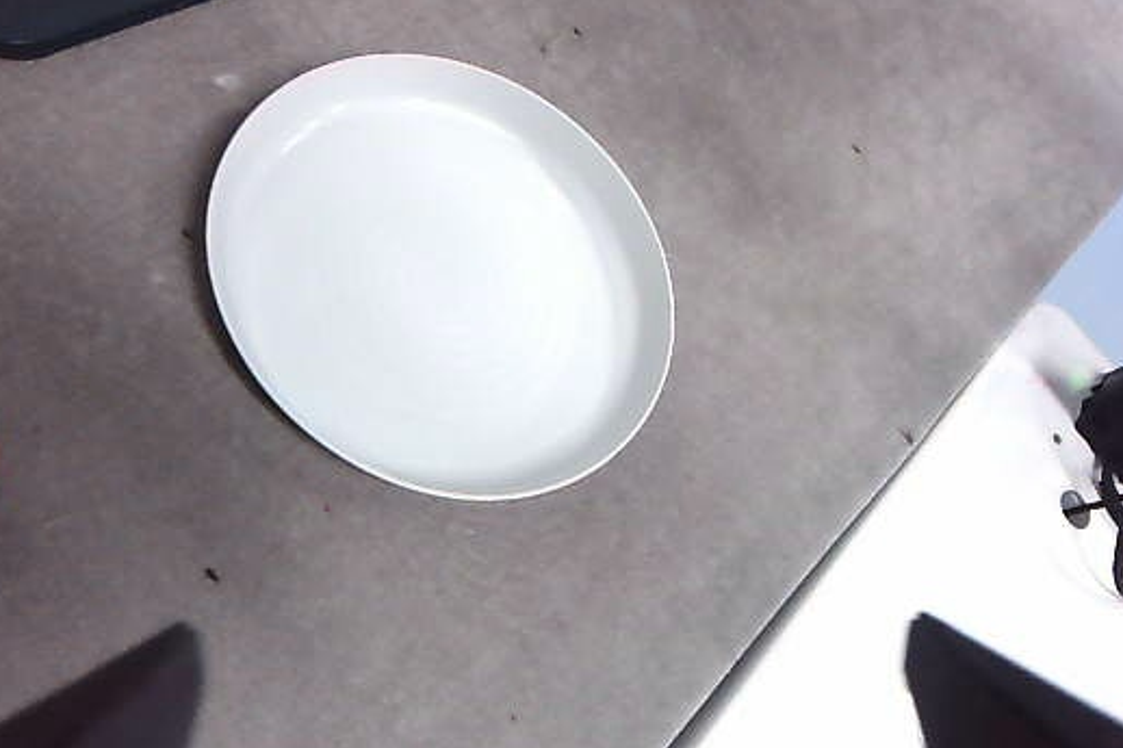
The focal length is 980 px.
the plate width across = 187 mm
the plate depth (from camera) = 389 mm
